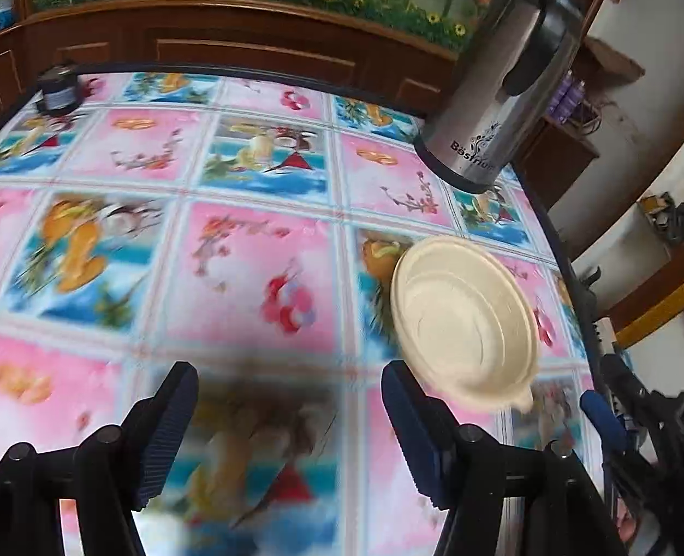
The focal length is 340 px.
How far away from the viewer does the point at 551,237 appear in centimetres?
43.1

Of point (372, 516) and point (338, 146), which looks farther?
point (338, 146)

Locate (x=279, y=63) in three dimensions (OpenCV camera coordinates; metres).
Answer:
(-0.177, -0.702, 0.926)

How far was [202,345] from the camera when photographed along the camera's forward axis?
204 mm

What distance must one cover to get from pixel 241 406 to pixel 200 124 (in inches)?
11.68

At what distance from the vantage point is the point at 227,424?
0.18 metres

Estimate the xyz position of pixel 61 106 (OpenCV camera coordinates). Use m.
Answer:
(-0.328, -0.213, 0.260)

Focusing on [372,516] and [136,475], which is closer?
[136,475]

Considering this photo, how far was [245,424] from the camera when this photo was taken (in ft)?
0.61

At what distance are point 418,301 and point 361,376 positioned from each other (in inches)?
3.31

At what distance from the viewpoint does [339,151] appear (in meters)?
0.36

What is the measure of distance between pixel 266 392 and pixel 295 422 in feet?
0.09

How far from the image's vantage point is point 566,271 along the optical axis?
1.309 ft

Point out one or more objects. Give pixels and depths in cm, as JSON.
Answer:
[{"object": "wooden cabinet", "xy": [251, 52], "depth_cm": 87.5}, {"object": "steel thermos", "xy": [497, 101], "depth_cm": 30.7}, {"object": "small dark jar", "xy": [58, 90], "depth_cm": 24.1}, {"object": "cream plastic bowl", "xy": [464, 319], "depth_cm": 28.4}]

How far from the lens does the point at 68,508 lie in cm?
11.4

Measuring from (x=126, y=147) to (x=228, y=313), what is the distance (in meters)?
0.21

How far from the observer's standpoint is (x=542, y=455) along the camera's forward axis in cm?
7.2

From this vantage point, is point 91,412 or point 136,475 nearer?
point 136,475
